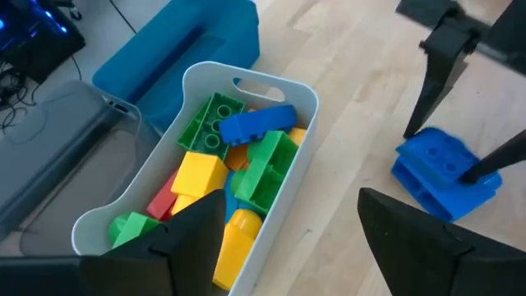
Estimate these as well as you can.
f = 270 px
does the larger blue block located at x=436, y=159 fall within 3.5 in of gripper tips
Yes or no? no
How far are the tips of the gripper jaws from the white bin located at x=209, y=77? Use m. around 0.189 m
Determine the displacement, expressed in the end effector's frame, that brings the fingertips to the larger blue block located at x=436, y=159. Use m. right: 0.124 m / down: 0.022 m / forward: 0.096 m
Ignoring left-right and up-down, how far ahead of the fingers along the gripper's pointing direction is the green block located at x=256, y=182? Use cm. around 8.6 cm
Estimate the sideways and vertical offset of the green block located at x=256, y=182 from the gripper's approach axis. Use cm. left: 1.7 cm / down: 3.6 cm
